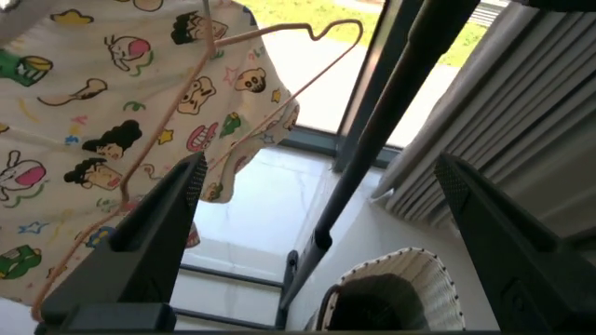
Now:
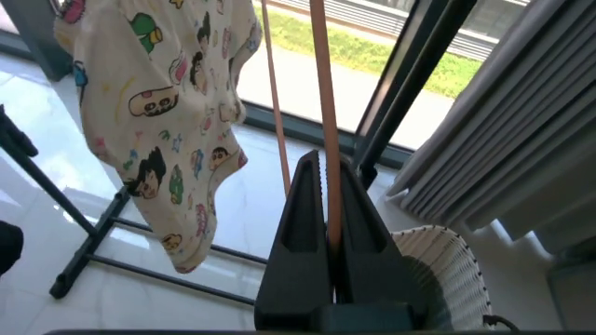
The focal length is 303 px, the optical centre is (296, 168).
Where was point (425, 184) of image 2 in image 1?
[408, 188]
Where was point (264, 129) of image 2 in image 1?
hidden
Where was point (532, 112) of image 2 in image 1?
[512, 119]
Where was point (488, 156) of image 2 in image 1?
[470, 162]
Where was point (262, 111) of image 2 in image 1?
hidden
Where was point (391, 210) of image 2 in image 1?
[377, 212]
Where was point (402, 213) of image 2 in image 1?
[388, 214]
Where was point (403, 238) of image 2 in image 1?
[380, 263]
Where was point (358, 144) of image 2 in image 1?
[341, 145]
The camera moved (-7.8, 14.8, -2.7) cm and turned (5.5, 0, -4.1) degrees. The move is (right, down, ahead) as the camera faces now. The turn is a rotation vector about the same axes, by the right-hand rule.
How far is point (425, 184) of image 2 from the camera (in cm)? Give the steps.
Match in image 1: (408, 188)
Lens distortion: small
Corrected for the turn = (408, 188) rotated by (-5.5, 0, 4.1) degrees = (407, 226)
Shift in y = 226 - 184 = 42 px
Pixels from centre = 226 - 168 = 58 px
Depth = (focal length · move down - pixels from centre · move ahead) / shift = (303 · 14.8 - 58 · (-2.7)) / 42 = (4484.4 - (-156.6)) / 42 = 4641 / 42 = 110.5 cm
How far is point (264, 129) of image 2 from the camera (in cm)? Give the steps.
Match in image 1: hidden, so can't triangulate
Depth by eye ≈ 130.9 cm
